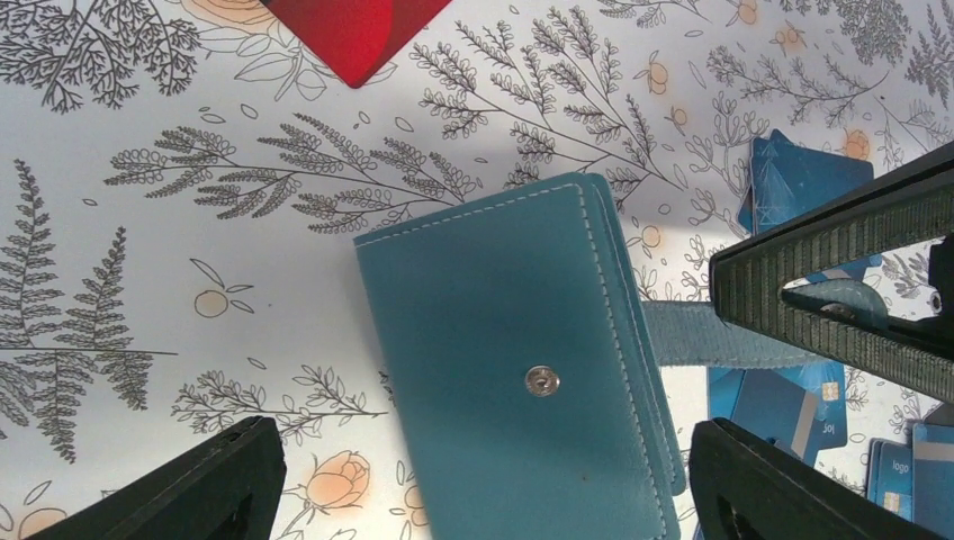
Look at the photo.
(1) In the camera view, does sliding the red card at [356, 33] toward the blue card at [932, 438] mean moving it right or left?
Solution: Right.
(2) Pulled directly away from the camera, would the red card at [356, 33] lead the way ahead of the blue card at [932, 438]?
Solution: No.
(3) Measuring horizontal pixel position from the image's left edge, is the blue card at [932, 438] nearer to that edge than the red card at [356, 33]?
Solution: No.
